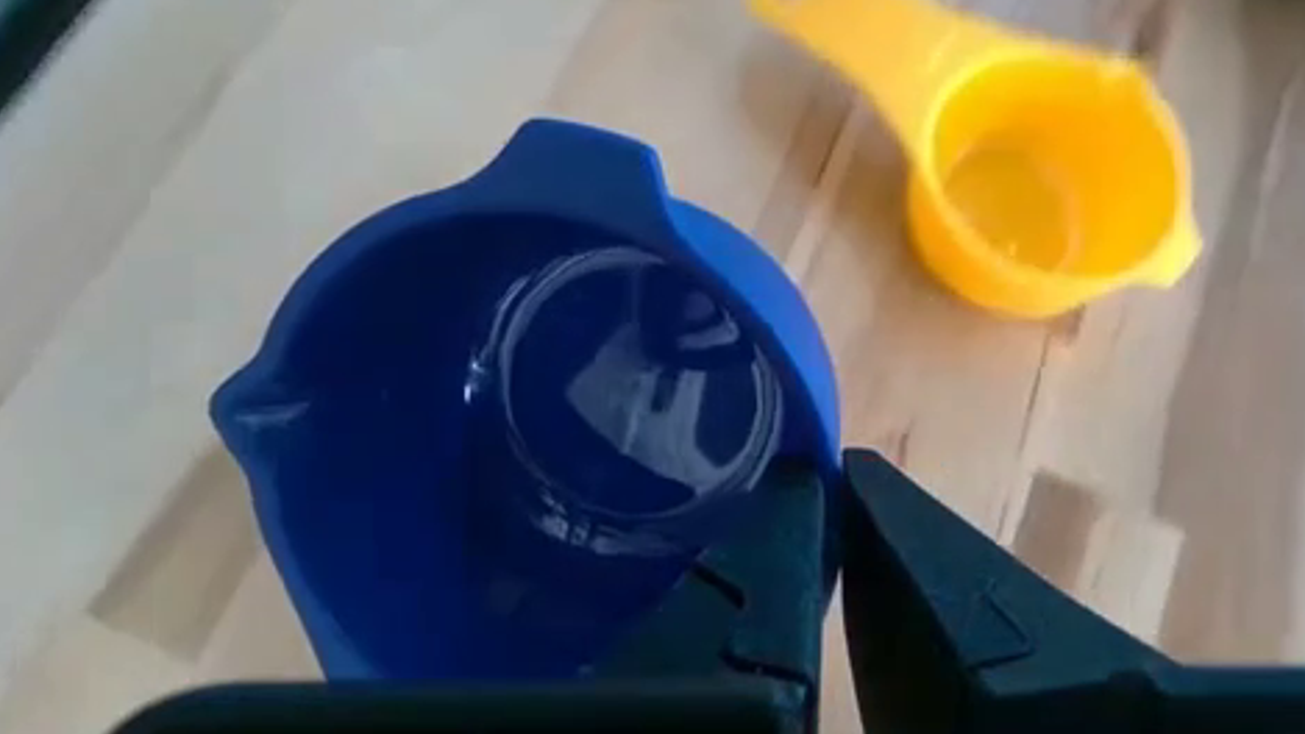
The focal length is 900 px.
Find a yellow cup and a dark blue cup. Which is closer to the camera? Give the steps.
Yellow cup: at (1036, 126), depth: about 26.3 cm
Dark blue cup: at (521, 398), depth: about 13.8 cm
Comparison: 13.8 < 26.3
Closer to the camera: dark blue cup
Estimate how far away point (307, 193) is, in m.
0.263
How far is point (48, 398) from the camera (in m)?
0.239
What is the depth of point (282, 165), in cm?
26.5
